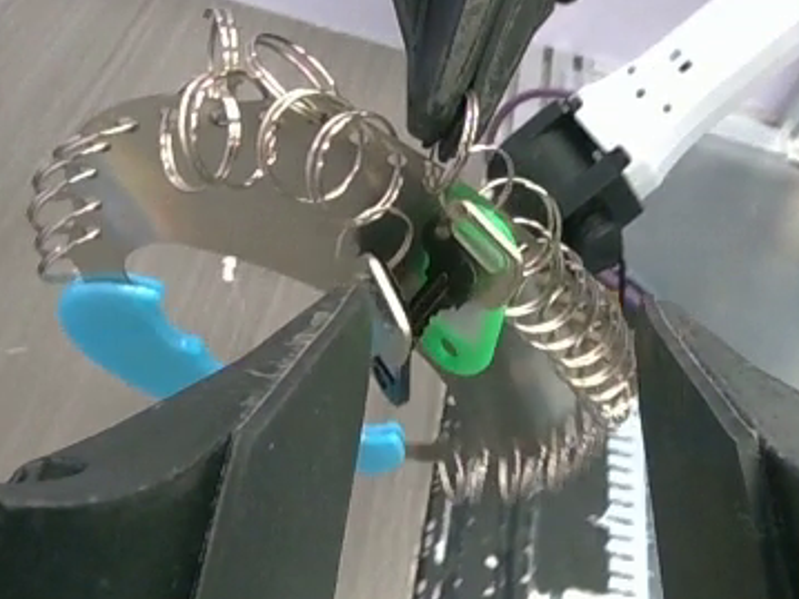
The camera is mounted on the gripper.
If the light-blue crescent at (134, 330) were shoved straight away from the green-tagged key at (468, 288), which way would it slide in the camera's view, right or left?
left

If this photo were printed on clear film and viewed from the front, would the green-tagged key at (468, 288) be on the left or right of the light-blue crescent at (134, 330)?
right

